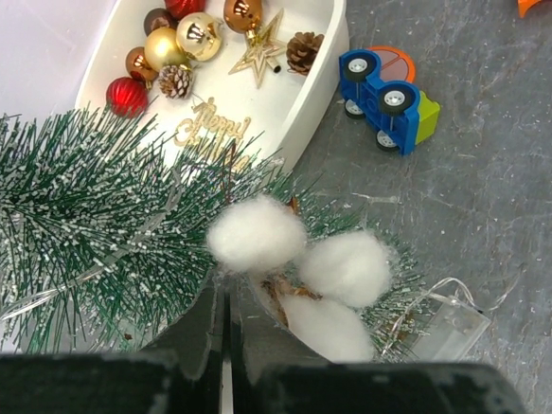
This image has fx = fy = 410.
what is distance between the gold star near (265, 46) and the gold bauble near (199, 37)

8.4 centimetres

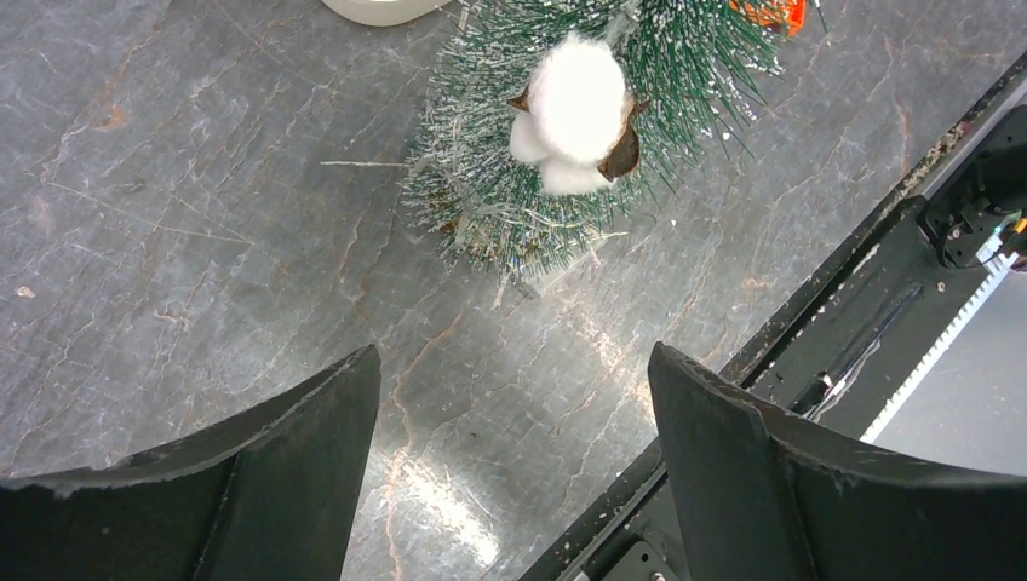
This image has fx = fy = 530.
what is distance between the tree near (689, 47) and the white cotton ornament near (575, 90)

5.4 centimetres

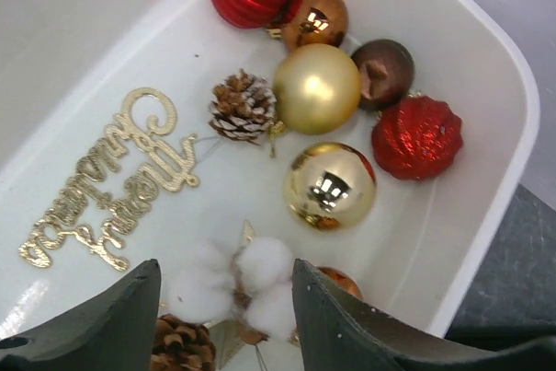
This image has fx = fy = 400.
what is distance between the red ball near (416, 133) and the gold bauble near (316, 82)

6.9 centimetres

